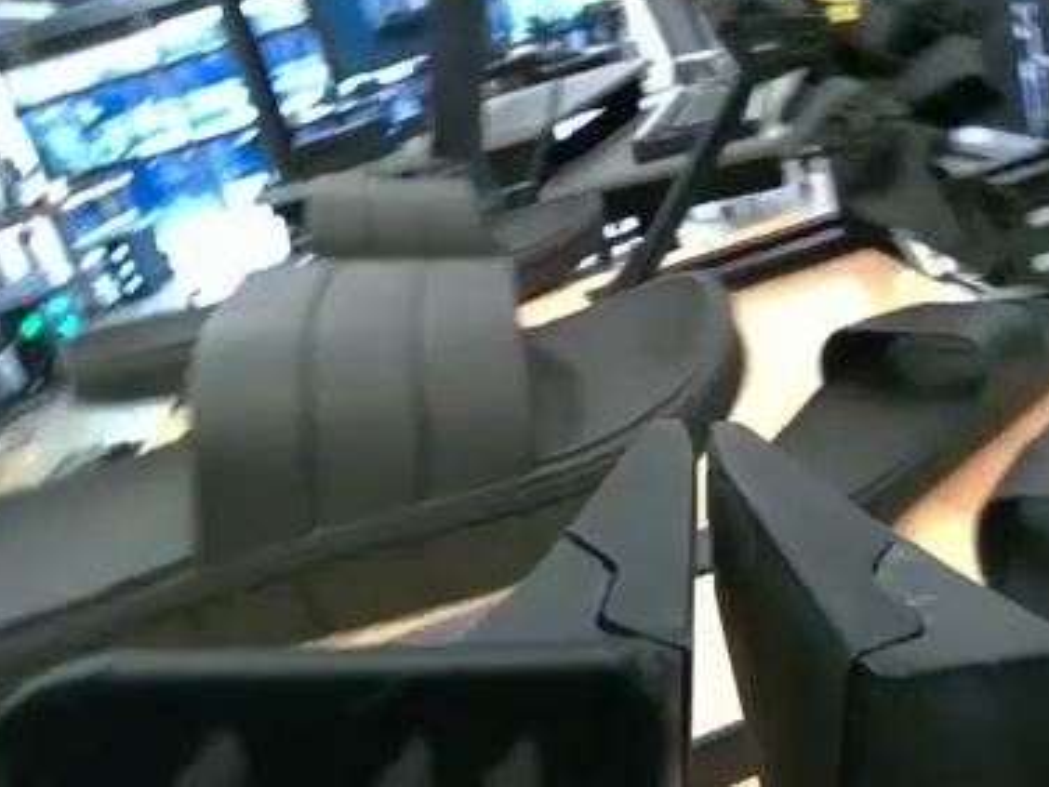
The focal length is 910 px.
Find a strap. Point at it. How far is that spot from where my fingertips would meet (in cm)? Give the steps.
Where the fingertips would meet: at (694, 452), depth: about 11.0 cm
Strap: at (358, 386), depth: about 23.9 cm
Forward = object depth - fingertip depth = 23.9 - 11.0 = 12.9 cm
Right of the fingertips: about -7.7 cm
Down from the fingertips: about 0.5 cm
Straight-line distance = sqrt(forward^2 + right^2 + down^2) = sqrt(12.9^2 + (-7.7)^2 + 0.5^2) = 15.0 cm
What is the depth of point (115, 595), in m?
0.243
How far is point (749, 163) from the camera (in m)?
1.066
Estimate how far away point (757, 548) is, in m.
0.080
